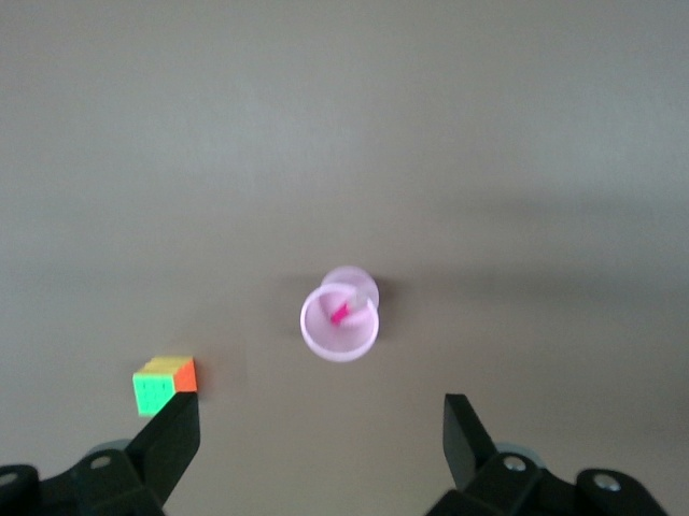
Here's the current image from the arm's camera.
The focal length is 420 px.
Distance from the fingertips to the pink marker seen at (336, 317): 15.9 inches.
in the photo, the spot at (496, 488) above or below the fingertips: Below.
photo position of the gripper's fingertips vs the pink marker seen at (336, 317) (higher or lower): Lower.
